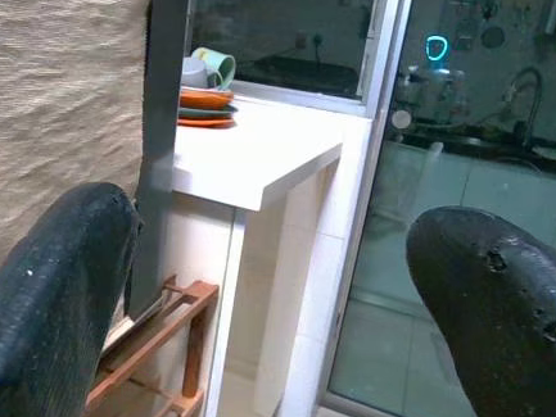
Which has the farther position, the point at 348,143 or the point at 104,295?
the point at 348,143

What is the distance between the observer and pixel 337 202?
3.437 ft

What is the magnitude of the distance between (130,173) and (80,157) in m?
0.07

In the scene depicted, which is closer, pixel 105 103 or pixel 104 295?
pixel 104 295

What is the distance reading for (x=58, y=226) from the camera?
73 millimetres

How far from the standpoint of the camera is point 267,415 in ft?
3.44

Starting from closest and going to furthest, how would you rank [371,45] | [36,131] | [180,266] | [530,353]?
[530,353] < [36,131] < [180,266] < [371,45]

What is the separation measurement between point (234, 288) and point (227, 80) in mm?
454

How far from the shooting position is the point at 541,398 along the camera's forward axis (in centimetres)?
7.0

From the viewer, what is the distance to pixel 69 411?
0.07 m

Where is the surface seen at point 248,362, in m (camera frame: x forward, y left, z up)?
(0.844, 0.050, -0.247)

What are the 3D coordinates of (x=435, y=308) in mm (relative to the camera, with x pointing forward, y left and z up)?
(97, -28, -18)

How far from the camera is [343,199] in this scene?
1.04 meters

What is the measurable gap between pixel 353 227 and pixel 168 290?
0.51 metres

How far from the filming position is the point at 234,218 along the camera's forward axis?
675mm

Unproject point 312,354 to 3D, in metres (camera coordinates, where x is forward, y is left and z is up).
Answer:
(1.121, -0.070, -0.308)

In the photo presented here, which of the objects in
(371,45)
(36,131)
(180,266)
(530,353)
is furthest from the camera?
(371,45)

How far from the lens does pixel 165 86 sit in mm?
474

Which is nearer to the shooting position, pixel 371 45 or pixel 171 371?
pixel 171 371

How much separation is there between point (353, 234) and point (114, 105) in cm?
74.9

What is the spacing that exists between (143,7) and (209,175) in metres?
0.28

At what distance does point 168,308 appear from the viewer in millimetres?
630

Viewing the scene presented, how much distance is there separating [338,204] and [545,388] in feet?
3.23
